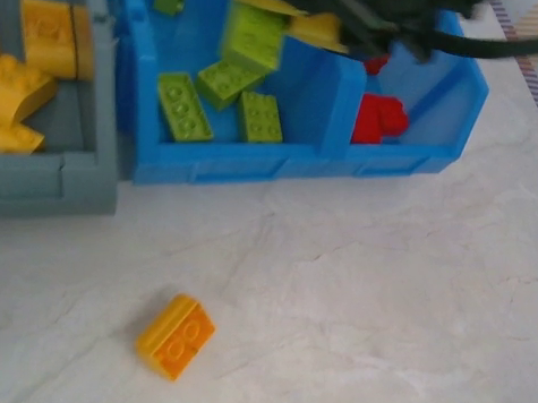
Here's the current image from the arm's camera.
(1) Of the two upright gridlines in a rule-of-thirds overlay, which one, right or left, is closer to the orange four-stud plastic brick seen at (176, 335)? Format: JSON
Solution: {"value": "left"}
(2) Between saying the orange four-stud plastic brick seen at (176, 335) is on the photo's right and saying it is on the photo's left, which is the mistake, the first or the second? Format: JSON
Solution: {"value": "the first"}
